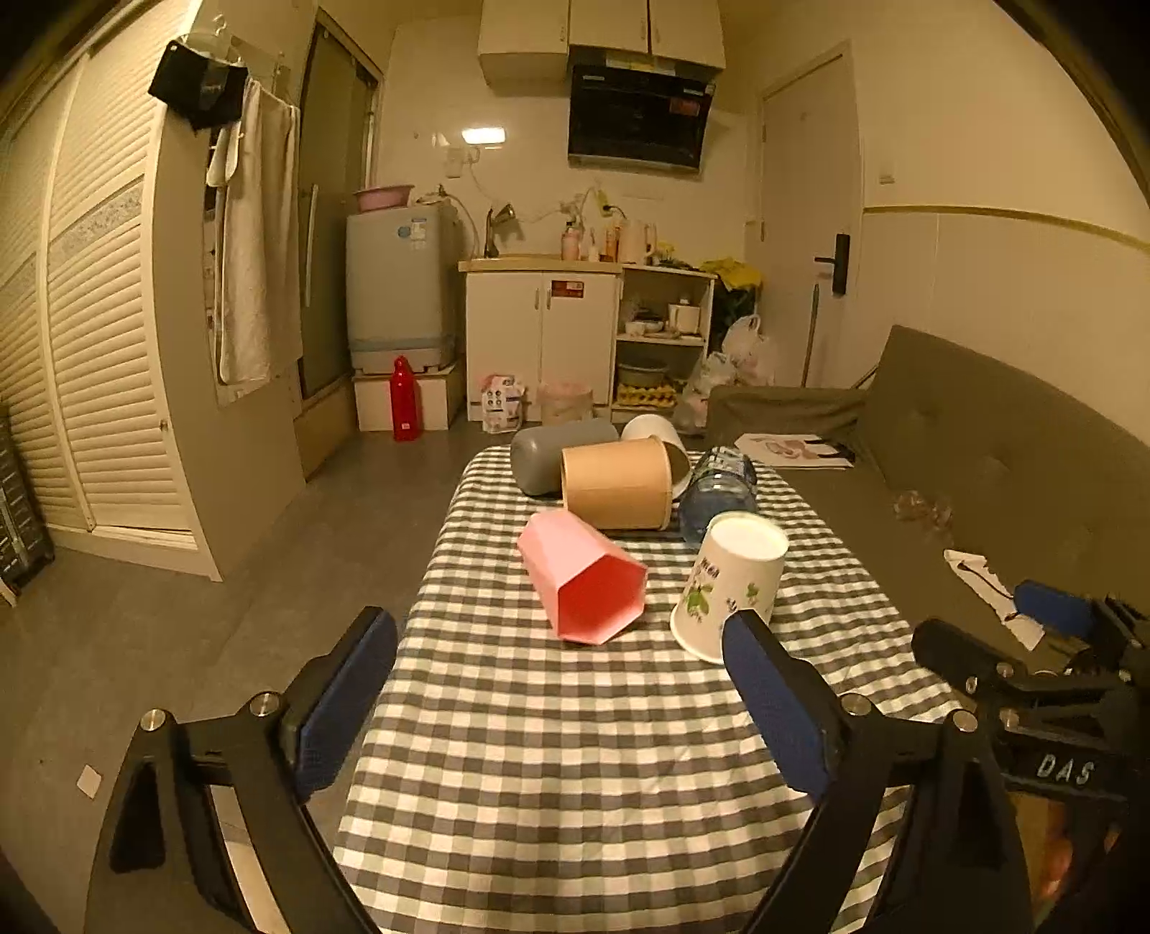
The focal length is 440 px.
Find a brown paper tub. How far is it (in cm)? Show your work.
Position in the image: (617, 484)
Opposite edges: (562, 487), (671, 482)
Span in pixels = √((671 − 562)² + (487 − 482)²) = 109 px
Actual span ≈ 9.1 cm
Distance from the camera = focal length × actual span / span in pixels = 440 × 9.1 / 109 = 36.7 cm
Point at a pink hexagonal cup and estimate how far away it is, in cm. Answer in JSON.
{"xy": [589, 585], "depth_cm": 26.0}
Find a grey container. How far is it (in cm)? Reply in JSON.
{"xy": [537, 449], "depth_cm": 42.8}
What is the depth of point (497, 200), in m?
2.002
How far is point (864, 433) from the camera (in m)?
1.130
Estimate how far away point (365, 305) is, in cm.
177.3
